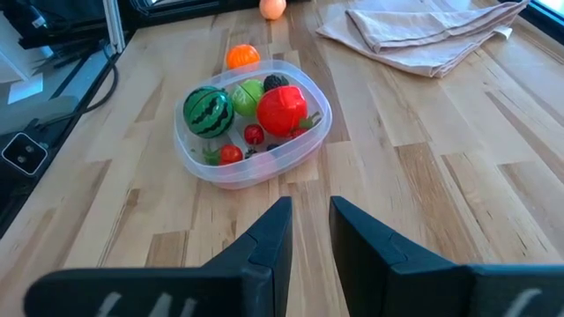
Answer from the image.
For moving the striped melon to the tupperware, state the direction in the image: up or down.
down

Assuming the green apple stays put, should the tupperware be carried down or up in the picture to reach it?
up

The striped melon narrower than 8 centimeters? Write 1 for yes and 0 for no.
1

